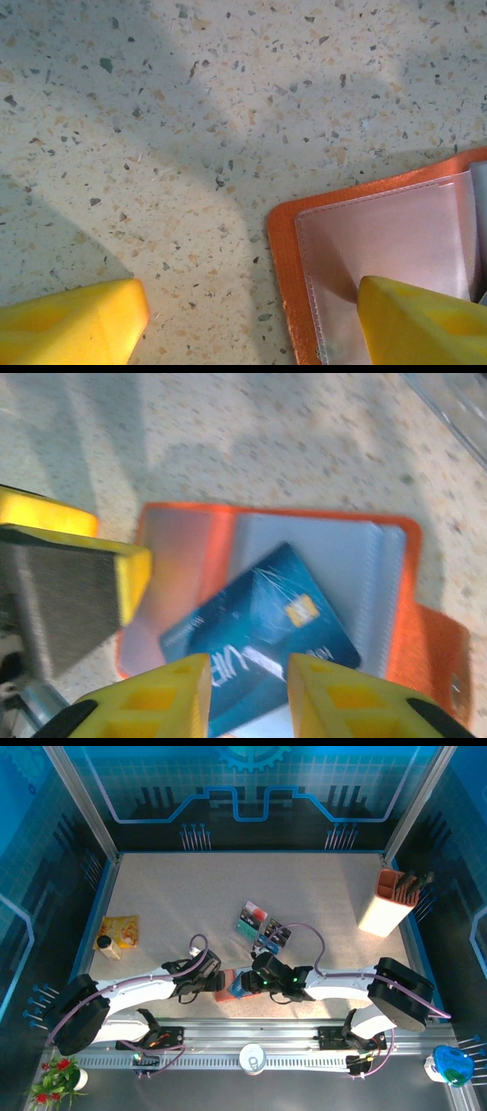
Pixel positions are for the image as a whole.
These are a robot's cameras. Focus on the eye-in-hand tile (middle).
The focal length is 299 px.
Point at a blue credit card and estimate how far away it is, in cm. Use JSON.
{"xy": [259, 632], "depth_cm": 13.1}
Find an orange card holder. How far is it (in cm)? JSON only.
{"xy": [415, 625], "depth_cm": 10.5}
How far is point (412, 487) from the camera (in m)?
0.110
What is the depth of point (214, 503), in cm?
15.5
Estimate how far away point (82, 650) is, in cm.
12.1
